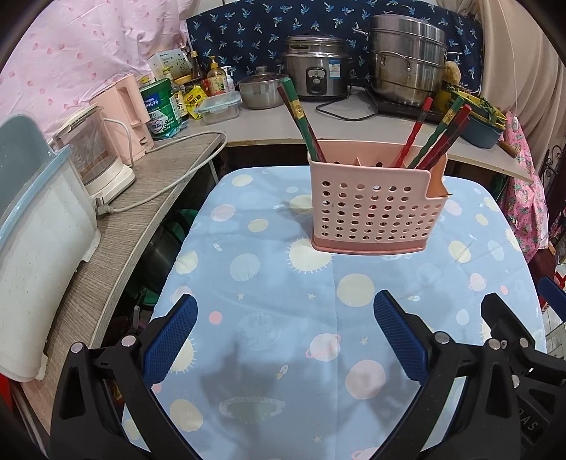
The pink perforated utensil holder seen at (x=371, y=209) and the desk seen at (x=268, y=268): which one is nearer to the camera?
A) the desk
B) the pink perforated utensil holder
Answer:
B) the pink perforated utensil holder
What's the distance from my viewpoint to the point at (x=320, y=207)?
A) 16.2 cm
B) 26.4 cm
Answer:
B) 26.4 cm
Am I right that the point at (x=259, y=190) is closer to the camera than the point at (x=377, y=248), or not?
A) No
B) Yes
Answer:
A) No
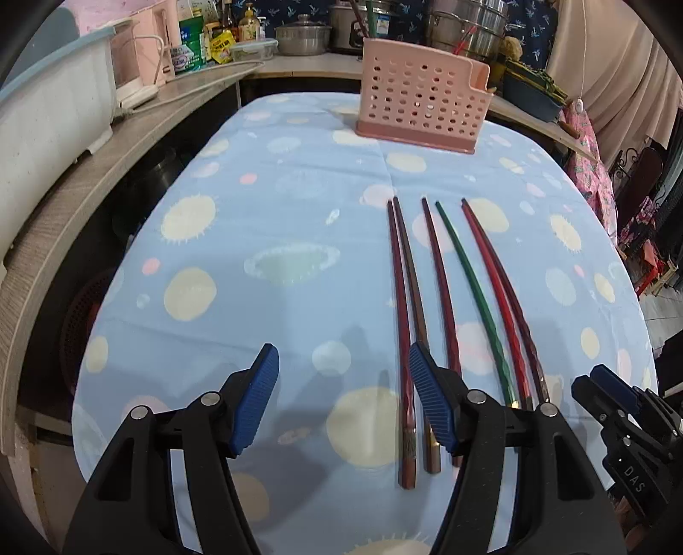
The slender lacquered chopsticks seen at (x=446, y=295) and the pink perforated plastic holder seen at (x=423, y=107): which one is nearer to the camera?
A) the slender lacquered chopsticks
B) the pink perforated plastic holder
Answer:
A) the slender lacquered chopsticks
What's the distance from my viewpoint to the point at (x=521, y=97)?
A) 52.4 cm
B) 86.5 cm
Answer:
A) 52.4 cm
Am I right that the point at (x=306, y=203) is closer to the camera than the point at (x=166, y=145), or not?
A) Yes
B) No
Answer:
A) Yes
